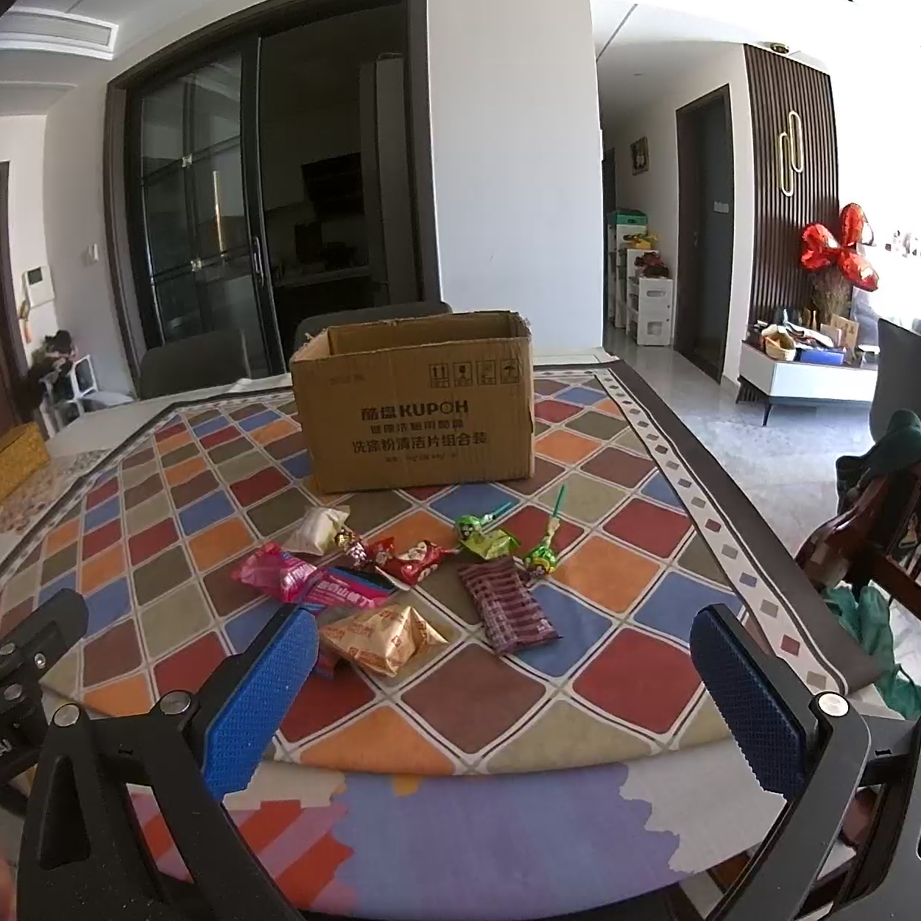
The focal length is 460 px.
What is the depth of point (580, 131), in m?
1.259
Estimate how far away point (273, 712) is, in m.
0.078
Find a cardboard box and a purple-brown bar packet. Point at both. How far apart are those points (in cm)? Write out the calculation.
Cardboard box: pixel (430, 400), depth: about 41.5 cm
Purple-brown bar packet: pixel (516, 623), depth: about 29.8 cm
Difference across the image: about 18.6 cm
Depth difference = 41.5 - 29.8 = 11.7 cm
Distance = sqrt(difference across the image^2 + depth difference^2) = sqrt(18.6^2 + 11.7^2) = 22.0 cm
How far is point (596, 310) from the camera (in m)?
1.602
